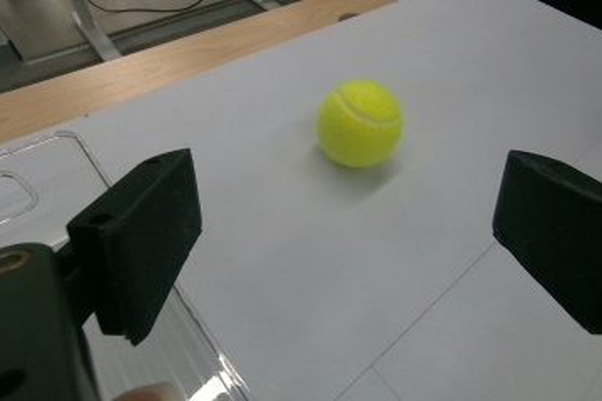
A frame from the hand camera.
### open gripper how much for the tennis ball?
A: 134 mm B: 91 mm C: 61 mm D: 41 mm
C

